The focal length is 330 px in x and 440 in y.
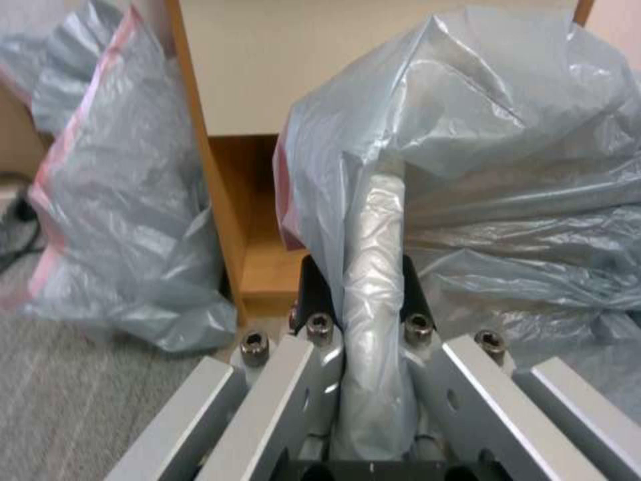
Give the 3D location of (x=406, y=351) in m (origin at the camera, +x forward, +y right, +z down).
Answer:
(0.099, 0.026, 0.025)

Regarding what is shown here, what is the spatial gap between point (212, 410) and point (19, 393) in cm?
60.0

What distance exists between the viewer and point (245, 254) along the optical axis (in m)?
0.538

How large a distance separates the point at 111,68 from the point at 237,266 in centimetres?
27.3

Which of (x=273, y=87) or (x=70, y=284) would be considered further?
(x=70, y=284)

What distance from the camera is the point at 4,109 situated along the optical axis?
673 mm

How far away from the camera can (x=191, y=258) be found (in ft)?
1.539

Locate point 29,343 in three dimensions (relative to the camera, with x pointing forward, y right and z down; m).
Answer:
(0.528, -0.480, 0.126)

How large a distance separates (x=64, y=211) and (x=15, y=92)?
37.8cm

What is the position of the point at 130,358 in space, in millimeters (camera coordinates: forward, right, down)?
(517, -306, 141)

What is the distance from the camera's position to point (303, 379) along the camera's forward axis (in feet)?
0.272

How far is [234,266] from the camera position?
1.573 ft

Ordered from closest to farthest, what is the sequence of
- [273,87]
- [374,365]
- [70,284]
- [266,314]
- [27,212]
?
1. [374,365]
2. [273,87]
3. [70,284]
4. [266,314]
5. [27,212]

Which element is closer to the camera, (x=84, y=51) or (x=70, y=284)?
(x=70, y=284)

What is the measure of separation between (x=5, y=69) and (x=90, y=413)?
0.533 metres

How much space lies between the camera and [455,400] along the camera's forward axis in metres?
0.084

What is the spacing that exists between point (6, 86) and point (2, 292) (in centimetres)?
30.2

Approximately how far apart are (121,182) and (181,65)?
183mm

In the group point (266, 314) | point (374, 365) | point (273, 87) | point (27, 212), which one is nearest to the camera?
point (374, 365)

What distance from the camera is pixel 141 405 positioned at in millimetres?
477

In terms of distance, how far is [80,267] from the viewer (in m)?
0.438

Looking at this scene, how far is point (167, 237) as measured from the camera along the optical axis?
0.460 meters
